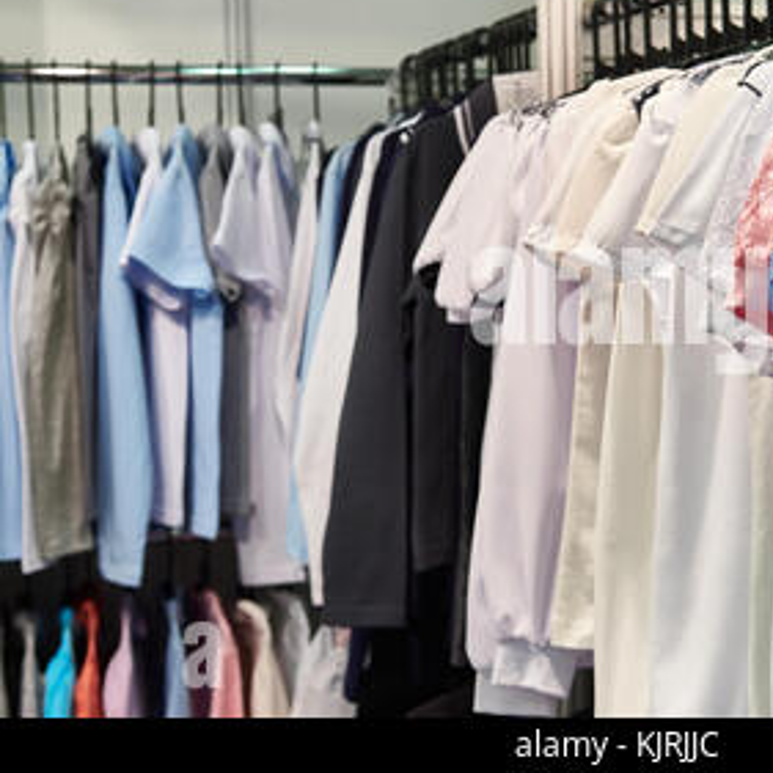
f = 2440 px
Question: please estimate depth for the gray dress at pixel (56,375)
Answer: Approximately 384.1cm.

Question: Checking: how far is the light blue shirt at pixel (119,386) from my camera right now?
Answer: It's 387.7cm away.

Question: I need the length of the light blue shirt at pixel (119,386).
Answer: I'd say 72.6cm.

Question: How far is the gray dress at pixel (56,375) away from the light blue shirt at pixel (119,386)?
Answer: Straight line: 10.1cm.

